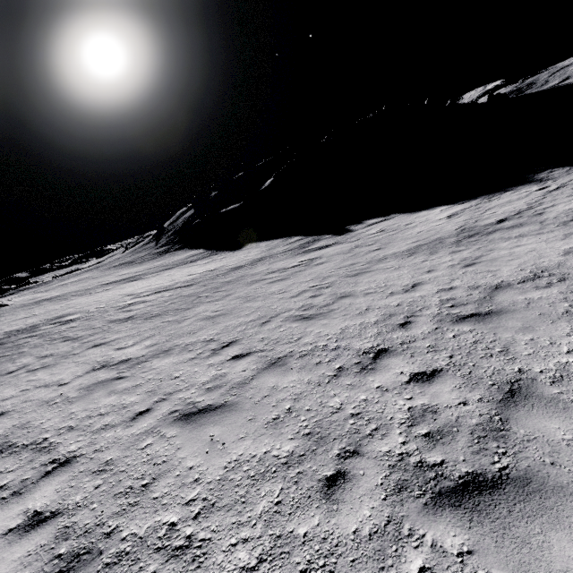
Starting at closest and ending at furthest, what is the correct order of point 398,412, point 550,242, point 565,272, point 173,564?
point 173,564 < point 398,412 < point 565,272 < point 550,242

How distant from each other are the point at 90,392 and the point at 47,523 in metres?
3.85

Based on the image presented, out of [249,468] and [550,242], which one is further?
[550,242]

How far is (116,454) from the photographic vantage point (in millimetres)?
4664

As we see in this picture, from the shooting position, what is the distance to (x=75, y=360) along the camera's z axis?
32.1 ft

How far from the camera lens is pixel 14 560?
332 cm

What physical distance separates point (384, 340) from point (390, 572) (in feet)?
13.3

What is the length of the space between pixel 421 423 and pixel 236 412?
2.92m

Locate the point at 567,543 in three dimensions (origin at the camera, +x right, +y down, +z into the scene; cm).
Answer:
(230, 210, 234)

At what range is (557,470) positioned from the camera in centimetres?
289

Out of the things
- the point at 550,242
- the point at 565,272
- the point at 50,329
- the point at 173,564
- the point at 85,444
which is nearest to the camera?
the point at 173,564

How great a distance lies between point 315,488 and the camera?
3.30m

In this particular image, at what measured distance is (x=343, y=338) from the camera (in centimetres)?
662

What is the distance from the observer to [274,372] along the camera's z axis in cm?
591

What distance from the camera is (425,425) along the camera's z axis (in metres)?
3.78

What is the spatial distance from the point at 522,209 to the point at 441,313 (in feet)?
38.7

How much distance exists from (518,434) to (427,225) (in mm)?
15770

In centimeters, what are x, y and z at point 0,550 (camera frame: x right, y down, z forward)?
(-349, 322, 349)

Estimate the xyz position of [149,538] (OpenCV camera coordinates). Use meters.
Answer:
(-1.52, 2.81, 3.19)

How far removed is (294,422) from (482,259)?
8868mm

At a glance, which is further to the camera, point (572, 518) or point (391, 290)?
point (391, 290)

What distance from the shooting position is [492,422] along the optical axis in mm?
3594

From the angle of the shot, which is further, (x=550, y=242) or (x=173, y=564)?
(x=550, y=242)
